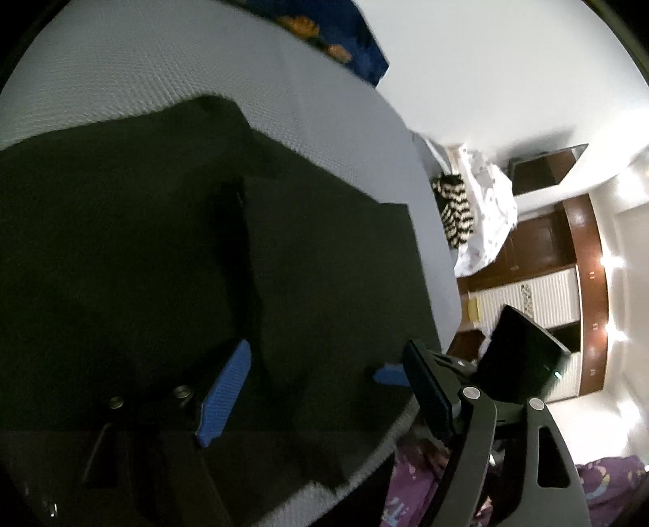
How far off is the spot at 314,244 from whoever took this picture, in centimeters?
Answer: 16.7
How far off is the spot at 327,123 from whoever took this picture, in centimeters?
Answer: 26.3
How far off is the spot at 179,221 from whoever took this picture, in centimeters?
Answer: 9.6
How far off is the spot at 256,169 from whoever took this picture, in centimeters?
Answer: 13.6
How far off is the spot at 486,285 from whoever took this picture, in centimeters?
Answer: 322.3
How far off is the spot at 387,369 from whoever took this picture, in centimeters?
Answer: 17.5
